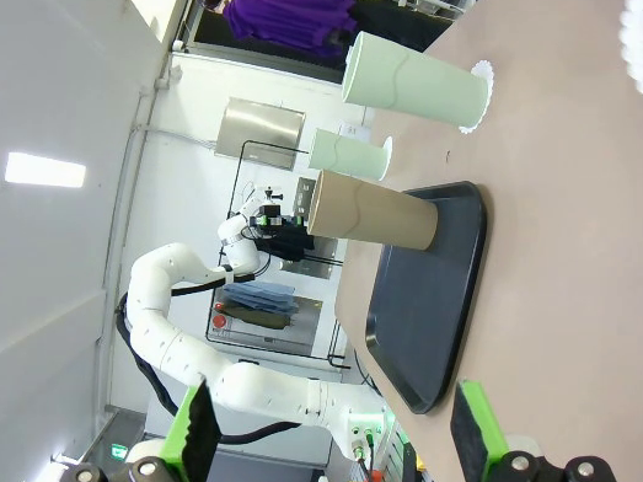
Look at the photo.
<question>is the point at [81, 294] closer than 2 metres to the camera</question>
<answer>no</answer>
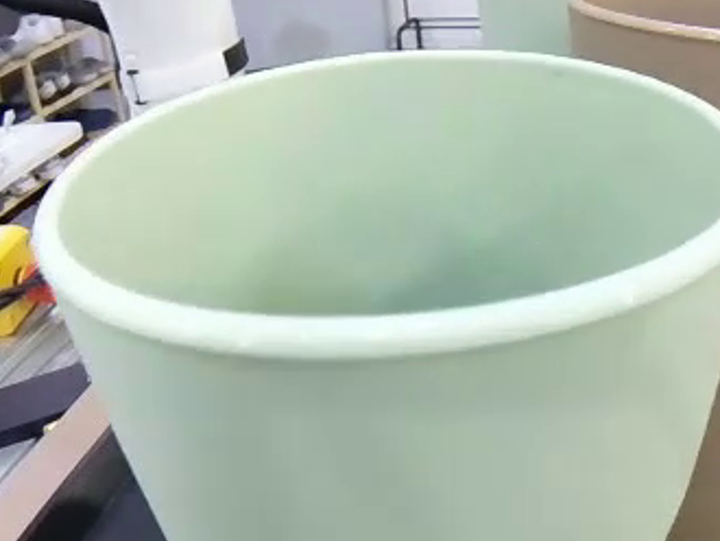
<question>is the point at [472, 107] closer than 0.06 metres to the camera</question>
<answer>no</answer>
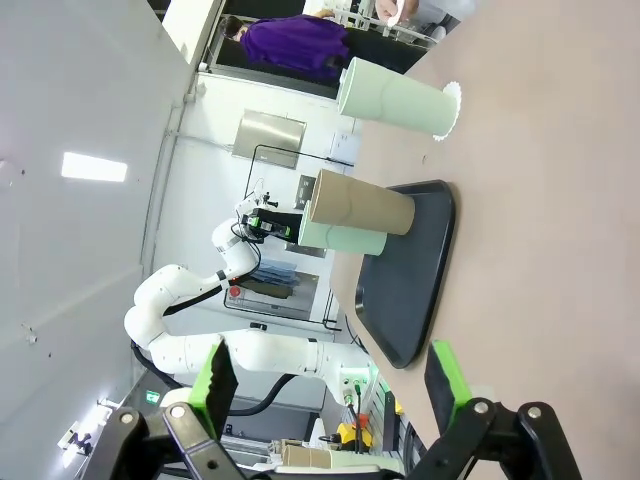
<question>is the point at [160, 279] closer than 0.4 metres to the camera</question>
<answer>no</answer>
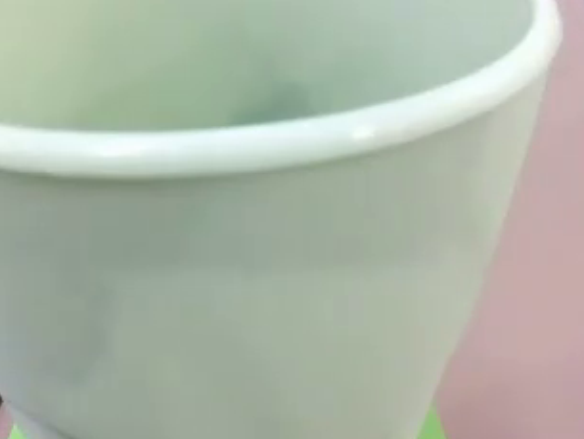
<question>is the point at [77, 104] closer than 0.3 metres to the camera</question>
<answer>yes</answer>
